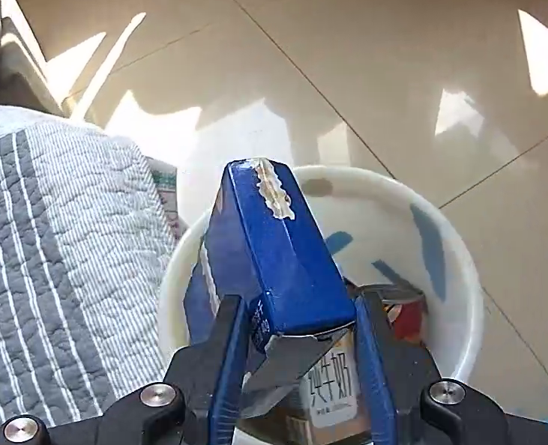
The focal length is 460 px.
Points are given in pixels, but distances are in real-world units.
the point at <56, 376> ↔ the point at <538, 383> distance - 518 millimetres
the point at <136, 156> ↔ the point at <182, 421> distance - 379 millimetres
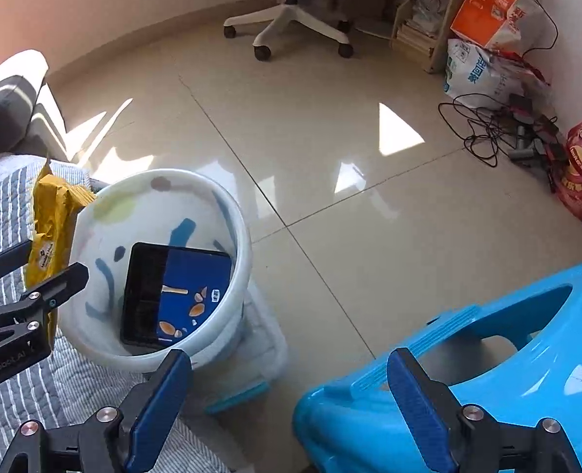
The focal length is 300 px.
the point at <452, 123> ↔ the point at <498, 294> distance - 578 millimetres
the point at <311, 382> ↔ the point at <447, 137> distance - 782 millimetres
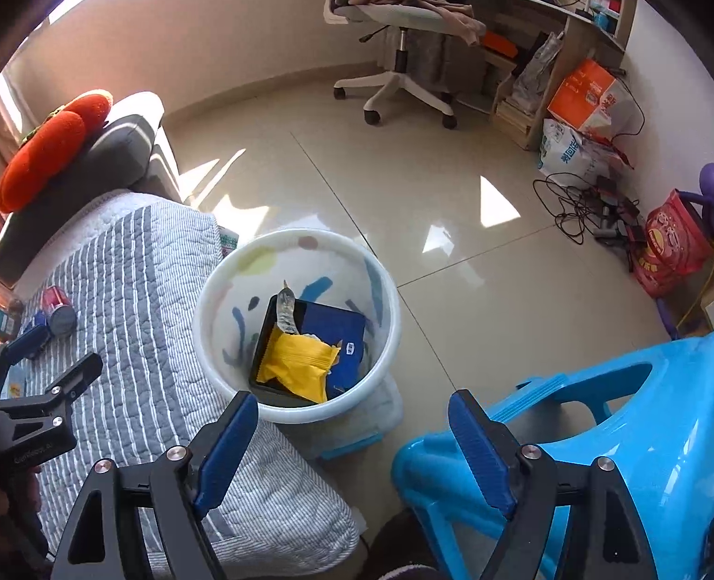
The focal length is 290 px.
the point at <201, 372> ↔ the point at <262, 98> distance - 1457 millimetres
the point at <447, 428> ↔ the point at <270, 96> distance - 1581 millimetres
